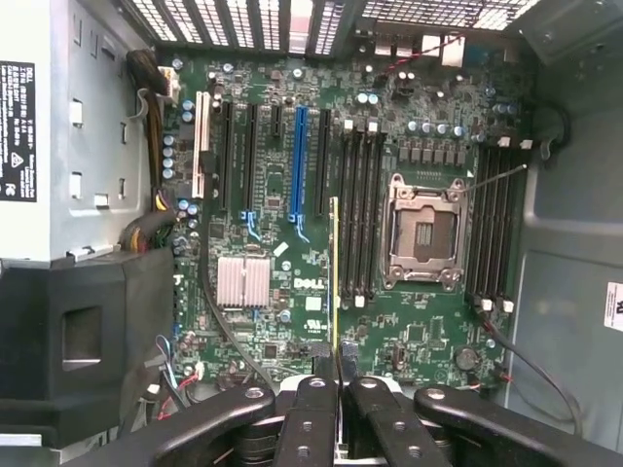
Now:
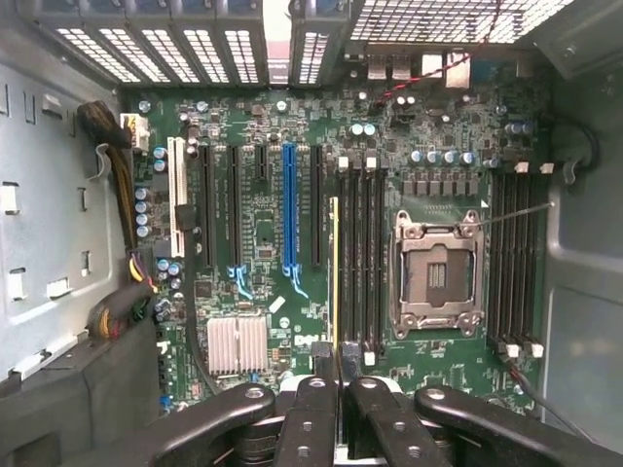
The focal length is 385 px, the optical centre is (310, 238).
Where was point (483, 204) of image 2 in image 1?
[469, 174]
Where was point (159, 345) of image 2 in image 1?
[174, 277]
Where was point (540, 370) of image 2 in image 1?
[511, 325]
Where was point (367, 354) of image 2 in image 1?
[358, 298]
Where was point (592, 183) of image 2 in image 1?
[563, 158]
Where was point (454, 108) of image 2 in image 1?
[448, 87]
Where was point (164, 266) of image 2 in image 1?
[184, 205]
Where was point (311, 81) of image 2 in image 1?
[326, 52]
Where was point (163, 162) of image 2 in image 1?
[190, 114]
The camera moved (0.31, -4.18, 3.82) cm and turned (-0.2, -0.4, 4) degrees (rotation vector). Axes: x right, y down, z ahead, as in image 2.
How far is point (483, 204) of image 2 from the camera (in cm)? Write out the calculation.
Same point in image 1: (469, 174)
Lens distortion: small
With the camera's turn undone = (469, 174) rotated by (0.2, 0.4, -4) degrees = (467, 161)
Parallax in y = 161 - 204 = -43 px
Pixels from centre = 161 - 238 = -77 px
Depth = (focal length * move down - pixels from centre * move ahead) / parallax = (385 * (-4.18) - (-77) * 3.82) / (-43) = (-1609.3 - (-294.14)) / (-43) = -1315.16 / (-43) = 30.6 cm
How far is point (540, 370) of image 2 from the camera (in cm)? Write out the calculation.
Same point in image 1: (511, 325)
Lens distortion: small
With the camera's turn undone = (511, 325) rotated by (0.2, 0.4, -4) degrees = (520, 310)
Parallax in y = 310 - 370 = -60 px
Pixels from centre = 310 - 238 = 72 px
Depth = (focal length * move down - pixels from centre * move ahead) / parallax = (385 * (-4.18) - 72 * 3.82) / (-60) = (-1609.3 - 275.04) / (-60) = -1884.34 / (-60) = 31.4 cm
